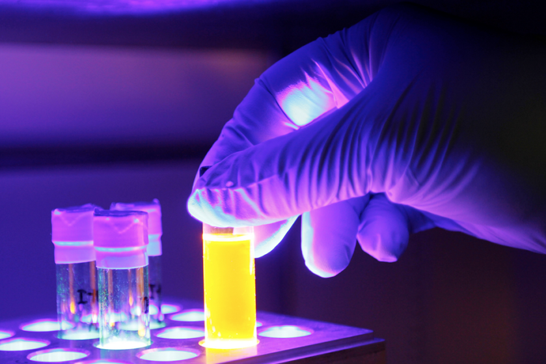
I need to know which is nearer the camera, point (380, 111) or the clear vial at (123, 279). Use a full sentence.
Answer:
Comparing point (380, 111) and the clear vial at (123, 279), the smaller distance from the camera belongs to point (380, 111).
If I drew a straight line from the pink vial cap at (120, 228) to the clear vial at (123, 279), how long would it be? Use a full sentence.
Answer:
The actual distance between the pink vial cap at (120, 228) and the clear vial at (123, 279) is close to 2.3 centimetres.
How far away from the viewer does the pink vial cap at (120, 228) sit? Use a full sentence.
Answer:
From the viewpoint of this photo, the pink vial cap at (120, 228) is 29.0 centimetres away.
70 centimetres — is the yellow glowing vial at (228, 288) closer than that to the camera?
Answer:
yes
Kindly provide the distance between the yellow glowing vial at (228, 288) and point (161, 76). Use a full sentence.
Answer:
The distance separating the yellow glowing vial at (228, 288) and point (161, 76) is roughly 12.3 centimetres.
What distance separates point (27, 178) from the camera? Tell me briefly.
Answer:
From the lens, point (27, 178) is about 35.2 centimetres away.
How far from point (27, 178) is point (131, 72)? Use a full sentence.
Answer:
The vector from point (131, 72) to point (27, 178) has a length of 6.1 centimetres.
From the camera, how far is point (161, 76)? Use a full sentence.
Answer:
From where the picture was taken, point (161, 76) is about 38.6 centimetres away.
